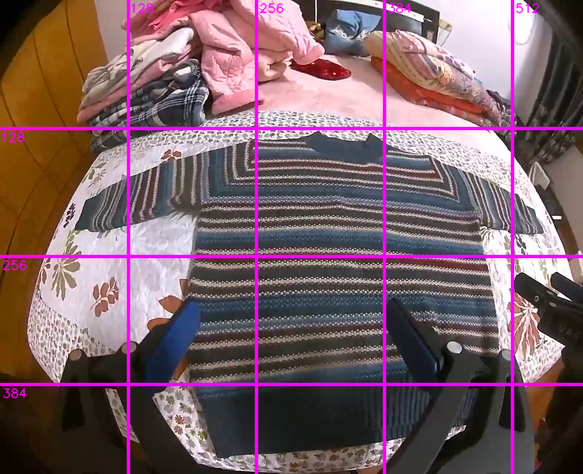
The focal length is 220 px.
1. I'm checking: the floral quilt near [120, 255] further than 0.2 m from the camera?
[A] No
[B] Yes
[B] Yes
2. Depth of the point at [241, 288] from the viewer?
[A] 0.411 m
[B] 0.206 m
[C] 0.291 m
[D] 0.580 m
[C] 0.291 m
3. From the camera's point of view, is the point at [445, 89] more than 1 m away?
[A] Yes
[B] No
[B] No
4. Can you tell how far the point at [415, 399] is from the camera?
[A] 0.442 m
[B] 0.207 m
[B] 0.207 m
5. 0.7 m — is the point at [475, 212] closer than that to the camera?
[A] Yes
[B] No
[A] Yes
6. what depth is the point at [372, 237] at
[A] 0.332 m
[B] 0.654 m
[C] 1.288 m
[A] 0.332 m
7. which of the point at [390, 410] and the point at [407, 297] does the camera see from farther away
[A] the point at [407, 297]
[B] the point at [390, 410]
[A] the point at [407, 297]
